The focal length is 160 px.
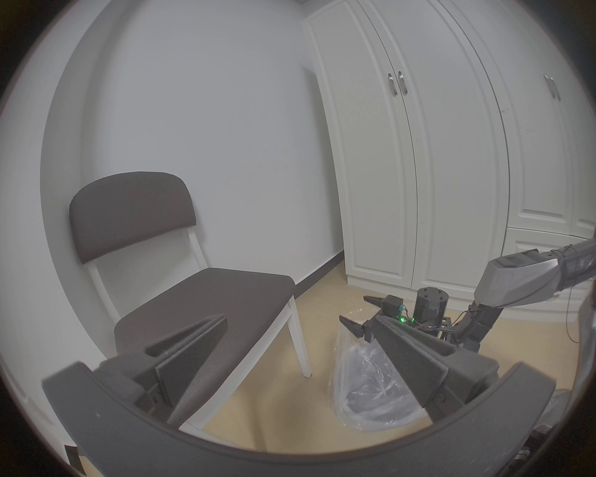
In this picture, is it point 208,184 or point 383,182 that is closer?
point 208,184

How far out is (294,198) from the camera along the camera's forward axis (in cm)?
90.4

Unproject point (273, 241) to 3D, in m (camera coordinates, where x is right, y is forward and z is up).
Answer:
(-0.128, 0.826, -0.014)

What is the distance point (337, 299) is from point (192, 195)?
0.904 metres

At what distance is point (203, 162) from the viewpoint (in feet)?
1.775

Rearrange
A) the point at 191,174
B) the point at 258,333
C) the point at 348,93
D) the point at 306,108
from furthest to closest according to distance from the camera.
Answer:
1. the point at 306,108
2. the point at 348,93
3. the point at 191,174
4. the point at 258,333

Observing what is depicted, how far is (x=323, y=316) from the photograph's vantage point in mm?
796

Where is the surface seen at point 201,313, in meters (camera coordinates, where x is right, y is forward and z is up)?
(-0.198, 0.282, -0.152)

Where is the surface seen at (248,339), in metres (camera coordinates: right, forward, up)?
(-0.078, 0.222, -0.159)

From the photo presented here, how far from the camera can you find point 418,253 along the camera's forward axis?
0.641 metres

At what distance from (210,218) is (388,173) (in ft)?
2.575

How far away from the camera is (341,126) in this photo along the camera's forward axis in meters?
0.694

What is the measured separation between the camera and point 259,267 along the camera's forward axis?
78.2 cm

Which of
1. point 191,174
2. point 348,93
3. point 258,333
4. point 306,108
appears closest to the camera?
point 258,333

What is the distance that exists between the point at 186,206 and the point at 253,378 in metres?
0.686

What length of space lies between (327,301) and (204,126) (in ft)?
3.510

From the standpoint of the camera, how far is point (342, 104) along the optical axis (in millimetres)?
641

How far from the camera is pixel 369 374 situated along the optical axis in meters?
0.304

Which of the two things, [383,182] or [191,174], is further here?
[383,182]

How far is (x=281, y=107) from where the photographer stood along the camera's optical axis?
0.767m

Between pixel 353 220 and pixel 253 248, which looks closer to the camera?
pixel 253 248

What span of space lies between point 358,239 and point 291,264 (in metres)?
0.406

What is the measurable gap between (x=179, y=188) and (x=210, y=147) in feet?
0.762
